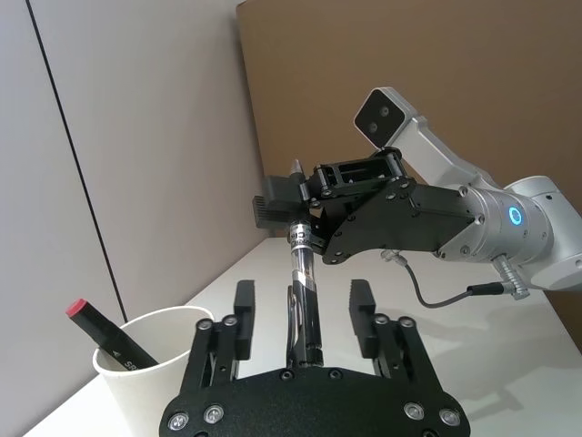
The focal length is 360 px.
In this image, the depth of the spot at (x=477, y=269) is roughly 22.1 inches.
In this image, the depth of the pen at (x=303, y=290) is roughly 6.8 inches.
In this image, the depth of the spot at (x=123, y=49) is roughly 19.6 inches.
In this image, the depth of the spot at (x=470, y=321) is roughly 16.8 inches.
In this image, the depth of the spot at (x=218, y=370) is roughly 5.4 inches.
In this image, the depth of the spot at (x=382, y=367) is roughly 5.6 inches.
